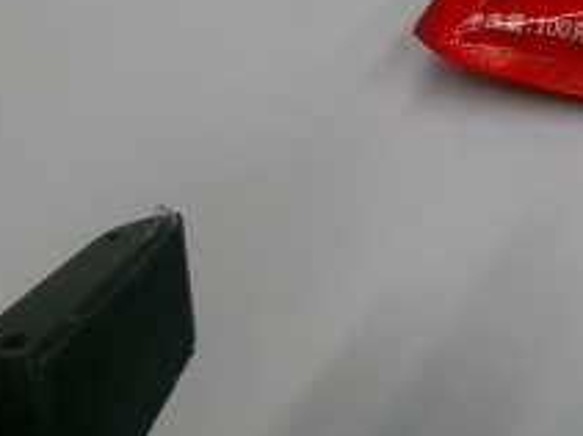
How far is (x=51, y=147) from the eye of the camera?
197mm

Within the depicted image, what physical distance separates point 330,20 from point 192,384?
5.09 inches

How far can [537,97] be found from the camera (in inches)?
6.85

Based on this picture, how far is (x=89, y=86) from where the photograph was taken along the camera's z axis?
0.687ft

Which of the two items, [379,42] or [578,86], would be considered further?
[379,42]

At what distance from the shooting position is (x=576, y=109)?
169mm

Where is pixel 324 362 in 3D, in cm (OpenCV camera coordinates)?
(0.8, 3.4, 14.4)

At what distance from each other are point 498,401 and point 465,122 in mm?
83

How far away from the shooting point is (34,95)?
21.1 cm

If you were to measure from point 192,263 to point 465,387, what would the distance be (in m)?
0.077

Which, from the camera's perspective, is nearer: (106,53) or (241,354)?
(241,354)

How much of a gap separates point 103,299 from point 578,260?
0.385ft

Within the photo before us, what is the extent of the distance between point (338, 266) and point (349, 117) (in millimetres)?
51

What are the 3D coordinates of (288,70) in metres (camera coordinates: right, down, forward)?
(0.000, -0.048, 0.198)

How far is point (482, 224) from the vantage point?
155mm

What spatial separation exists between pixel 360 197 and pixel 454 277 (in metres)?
0.035

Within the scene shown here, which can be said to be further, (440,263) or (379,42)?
(379,42)

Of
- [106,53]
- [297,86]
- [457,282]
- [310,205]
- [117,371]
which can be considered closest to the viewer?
[117,371]

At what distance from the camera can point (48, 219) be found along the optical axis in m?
0.182

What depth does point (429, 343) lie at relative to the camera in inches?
5.54

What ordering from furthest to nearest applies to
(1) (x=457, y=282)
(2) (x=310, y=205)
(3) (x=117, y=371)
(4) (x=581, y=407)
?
(2) (x=310, y=205) > (1) (x=457, y=282) > (4) (x=581, y=407) > (3) (x=117, y=371)

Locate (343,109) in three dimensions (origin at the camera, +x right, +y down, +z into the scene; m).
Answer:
(0.017, -0.034, 0.185)

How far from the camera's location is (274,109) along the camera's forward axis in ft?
0.624
